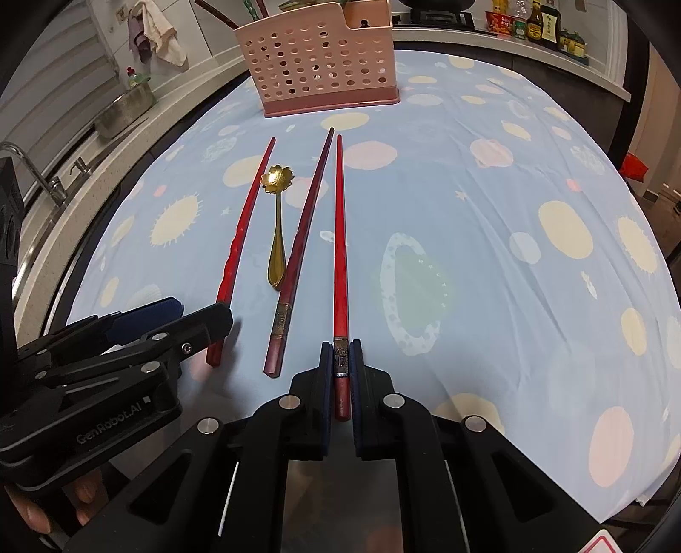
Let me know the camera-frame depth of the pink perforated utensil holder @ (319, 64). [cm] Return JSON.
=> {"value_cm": 22.5}
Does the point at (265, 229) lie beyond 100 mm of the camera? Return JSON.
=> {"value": true}
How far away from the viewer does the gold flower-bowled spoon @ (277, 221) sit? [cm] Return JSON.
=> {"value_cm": 18.3}
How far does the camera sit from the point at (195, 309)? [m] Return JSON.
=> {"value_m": 0.158}
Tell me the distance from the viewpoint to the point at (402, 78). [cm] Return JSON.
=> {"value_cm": 31.6}
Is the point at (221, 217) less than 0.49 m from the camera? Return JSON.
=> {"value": true}
